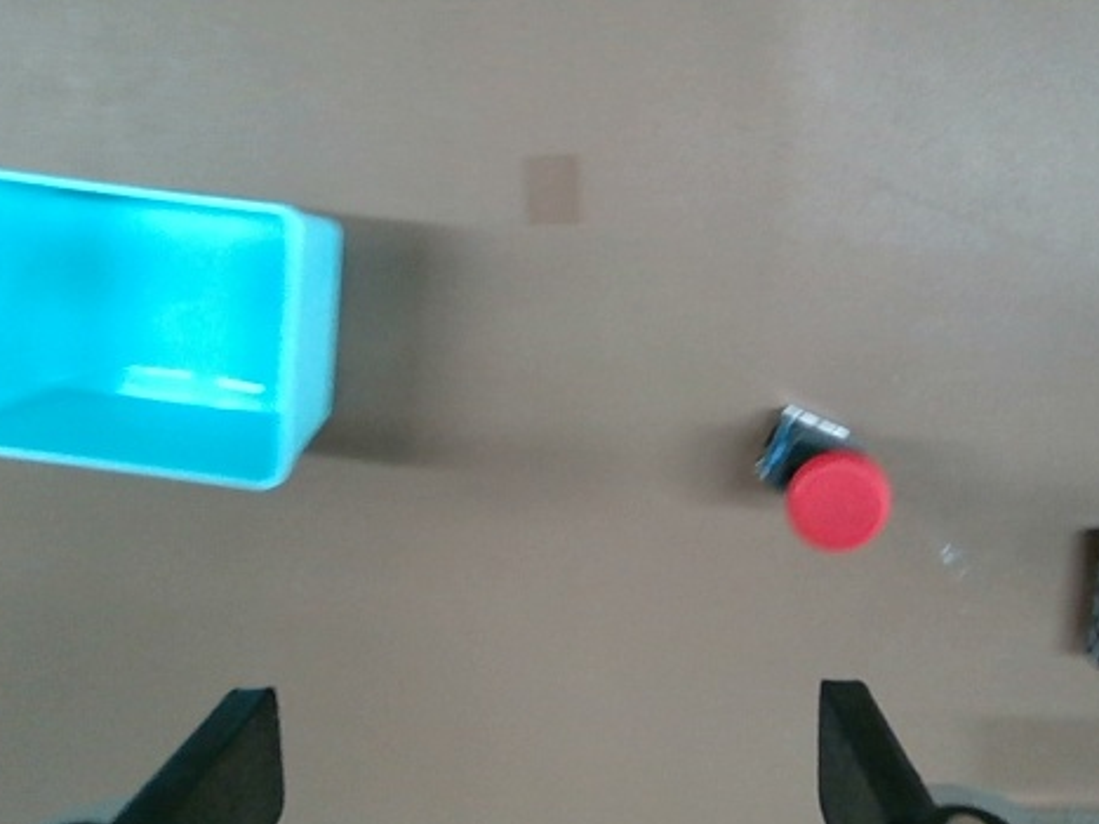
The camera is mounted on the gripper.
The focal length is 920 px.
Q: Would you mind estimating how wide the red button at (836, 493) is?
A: About 3.9 centimetres, judging by the image.
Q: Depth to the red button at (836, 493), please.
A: Roughly 33.9 centimetres from the viewpoint.
